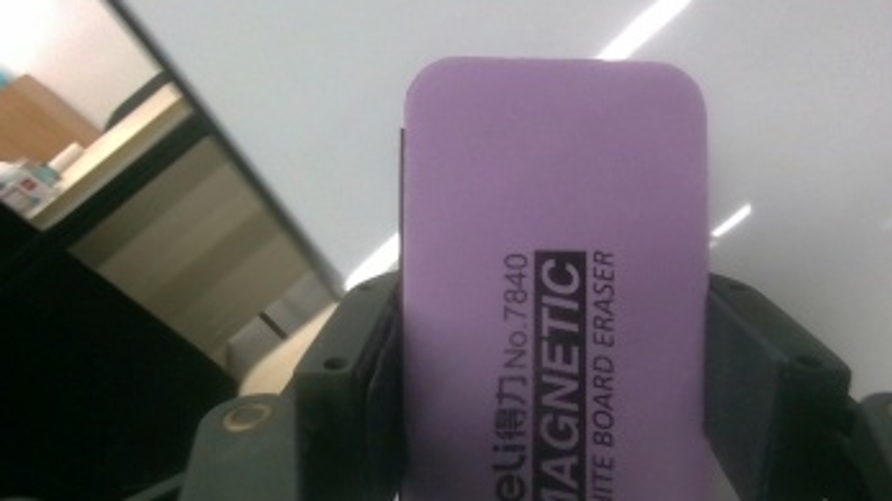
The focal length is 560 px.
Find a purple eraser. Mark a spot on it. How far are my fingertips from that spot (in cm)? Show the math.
Where the fingertips would meet: at (541, 317), depth ≈ 11.4 cm
Purple eraser: at (556, 484), depth ≈ 8.5 cm
Ahead = object depth - fingertip depth = 8.5 - 11.4 = -2.9 cm
Right of the fingertips ≈ 0.0 cm
Down from the fingertips ≈ 2.4 cm
Straight-line distance = √(ahead² + right² + down²) = √((-2.9)² + 0.0² + 2.4²) = 3.8 cm
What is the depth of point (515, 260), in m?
0.084
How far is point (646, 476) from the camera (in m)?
0.085
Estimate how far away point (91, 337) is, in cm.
104.6
